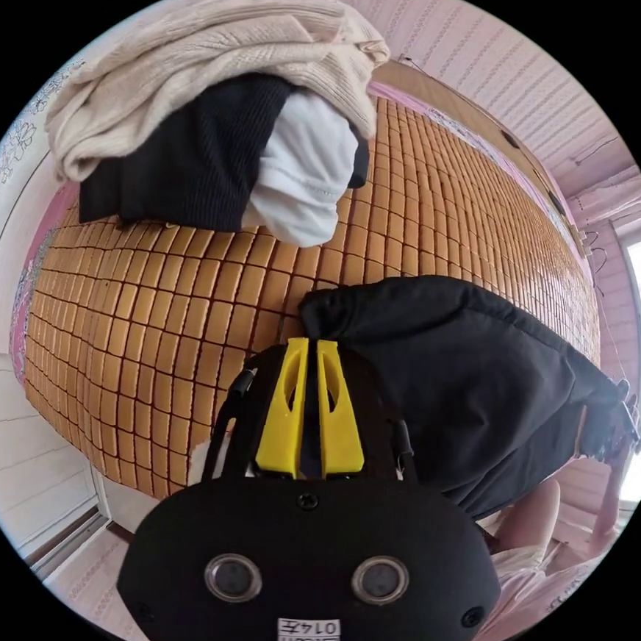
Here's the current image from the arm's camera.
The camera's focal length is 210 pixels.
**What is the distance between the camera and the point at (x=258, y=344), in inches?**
It's about 6.5 inches away.

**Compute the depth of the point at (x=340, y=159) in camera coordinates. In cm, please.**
Somewhere near 10.1 centimetres.

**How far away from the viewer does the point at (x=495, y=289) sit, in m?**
The point at (x=495, y=289) sits about 0.237 metres away.

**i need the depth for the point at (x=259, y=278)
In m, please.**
Somewhere near 0.176 metres.

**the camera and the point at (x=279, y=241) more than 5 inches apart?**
yes

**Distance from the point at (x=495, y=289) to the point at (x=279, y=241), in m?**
About 0.298 metres.

